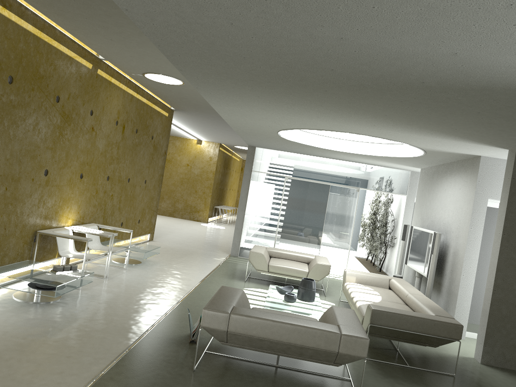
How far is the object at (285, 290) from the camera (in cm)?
666.3
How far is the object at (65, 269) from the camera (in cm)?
549.0
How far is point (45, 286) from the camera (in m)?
5.12
